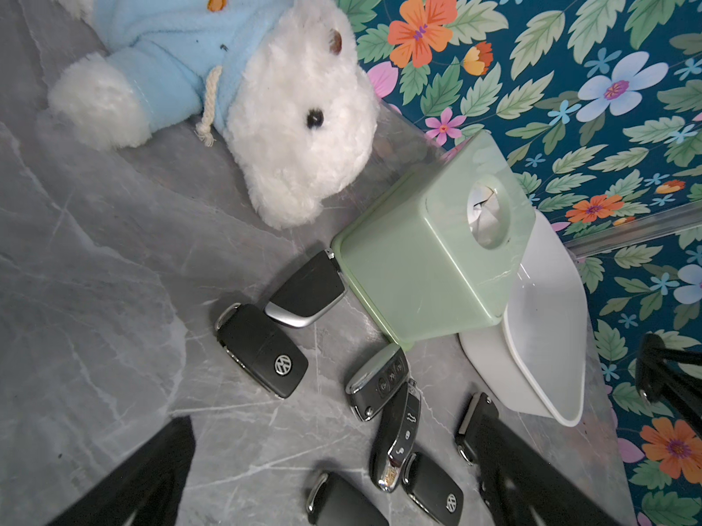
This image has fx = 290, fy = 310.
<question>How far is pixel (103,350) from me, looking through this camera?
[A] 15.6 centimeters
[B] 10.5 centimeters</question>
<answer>[A]</answer>
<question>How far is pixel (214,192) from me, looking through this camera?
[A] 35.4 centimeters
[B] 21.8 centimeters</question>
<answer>[B]</answer>
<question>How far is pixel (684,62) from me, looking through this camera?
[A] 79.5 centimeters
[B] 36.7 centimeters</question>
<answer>[B]</answer>
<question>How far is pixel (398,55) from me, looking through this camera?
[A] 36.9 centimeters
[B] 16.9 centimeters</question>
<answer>[A]</answer>
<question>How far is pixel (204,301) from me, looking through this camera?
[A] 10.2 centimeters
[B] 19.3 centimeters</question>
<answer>[B]</answer>
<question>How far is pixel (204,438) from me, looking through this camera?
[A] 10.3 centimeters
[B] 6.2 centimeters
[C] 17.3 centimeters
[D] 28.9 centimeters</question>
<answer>[C]</answer>
